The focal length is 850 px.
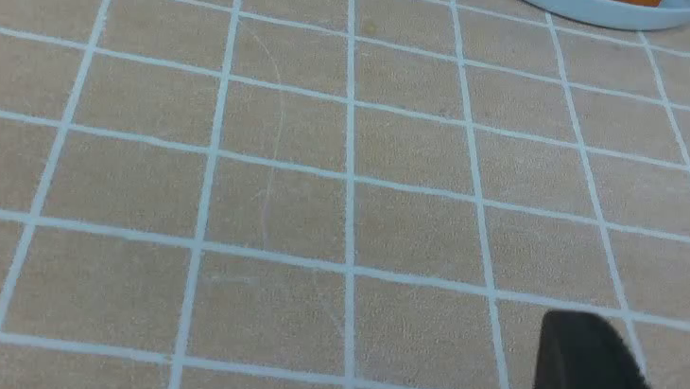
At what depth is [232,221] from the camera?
0.839 ft

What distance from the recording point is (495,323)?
25.7cm

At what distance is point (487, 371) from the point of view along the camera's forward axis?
24.5cm

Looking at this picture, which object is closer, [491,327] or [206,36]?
[491,327]

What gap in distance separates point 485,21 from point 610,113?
6.6cm

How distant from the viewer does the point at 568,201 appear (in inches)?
11.92

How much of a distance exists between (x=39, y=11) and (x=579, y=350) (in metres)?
0.248

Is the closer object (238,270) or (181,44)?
(238,270)

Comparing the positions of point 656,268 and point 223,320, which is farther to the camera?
point 656,268

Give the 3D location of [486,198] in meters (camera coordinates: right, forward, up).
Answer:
(0.048, 0.292, -0.001)

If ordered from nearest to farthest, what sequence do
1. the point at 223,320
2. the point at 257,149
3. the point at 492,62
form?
1. the point at 223,320
2. the point at 257,149
3. the point at 492,62

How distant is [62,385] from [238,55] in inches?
5.57

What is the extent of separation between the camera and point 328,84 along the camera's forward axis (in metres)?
0.310

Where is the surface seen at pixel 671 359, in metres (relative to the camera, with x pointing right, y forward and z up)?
(0.100, 0.266, -0.050)

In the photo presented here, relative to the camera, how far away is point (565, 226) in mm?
294

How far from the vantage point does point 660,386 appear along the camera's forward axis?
0.846ft

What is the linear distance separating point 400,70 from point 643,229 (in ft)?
0.347

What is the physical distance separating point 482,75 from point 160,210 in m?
0.150

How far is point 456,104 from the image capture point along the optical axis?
0.322 m

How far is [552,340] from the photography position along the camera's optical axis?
0.353 ft

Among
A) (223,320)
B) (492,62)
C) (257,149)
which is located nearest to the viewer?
(223,320)

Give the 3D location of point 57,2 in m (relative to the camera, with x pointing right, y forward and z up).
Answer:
(-0.102, 0.300, 0.068)

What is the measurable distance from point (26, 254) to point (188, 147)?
6.3cm
